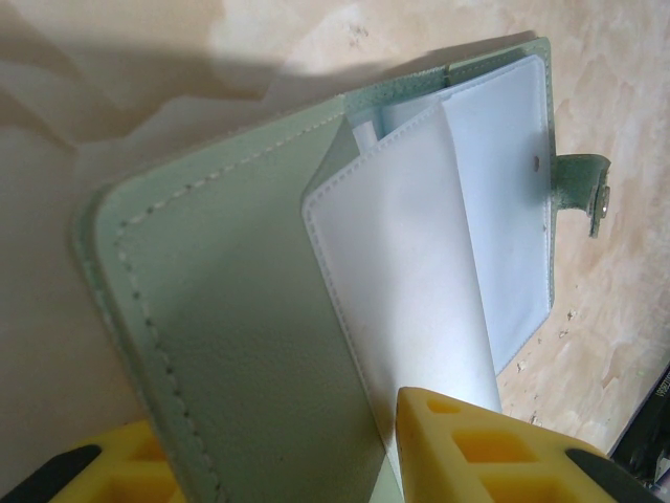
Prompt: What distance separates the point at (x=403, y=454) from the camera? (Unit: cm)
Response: 8.6 centimetres

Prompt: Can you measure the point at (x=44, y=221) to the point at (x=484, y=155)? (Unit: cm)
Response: 10.2 centimetres

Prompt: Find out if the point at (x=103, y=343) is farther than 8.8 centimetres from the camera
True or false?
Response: False

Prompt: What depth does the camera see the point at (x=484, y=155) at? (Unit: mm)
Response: 112 millimetres

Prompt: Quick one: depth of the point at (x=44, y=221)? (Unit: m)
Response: 0.062 metres

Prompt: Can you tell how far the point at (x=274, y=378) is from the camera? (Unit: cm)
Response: 6.5 centimetres

